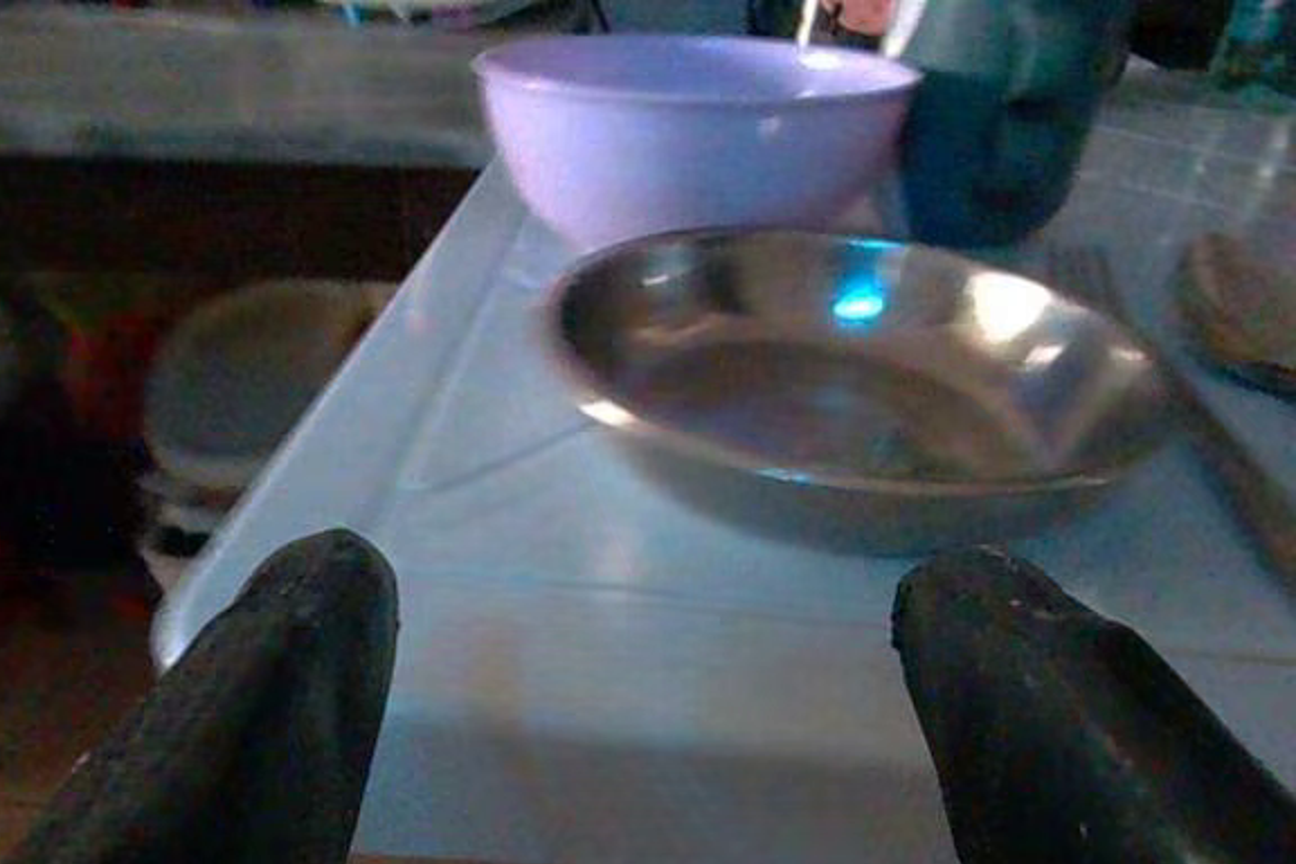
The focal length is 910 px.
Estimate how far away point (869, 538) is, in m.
0.162
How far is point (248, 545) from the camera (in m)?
0.179
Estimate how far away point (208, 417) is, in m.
0.965
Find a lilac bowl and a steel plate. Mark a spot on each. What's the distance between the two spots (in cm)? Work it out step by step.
Lilac bowl: pixel (689, 136), depth ≈ 24.1 cm
Steel plate: pixel (858, 383), depth ≈ 23.9 cm
Offset in the image plane ≈ 8.0 cm
Depth offset = 24.1 - 23.9 = 0.2 cm
Distance = √(offset in the image plane² + depth offset²) = √(8.0² + 0.2²) = 8.0 cm
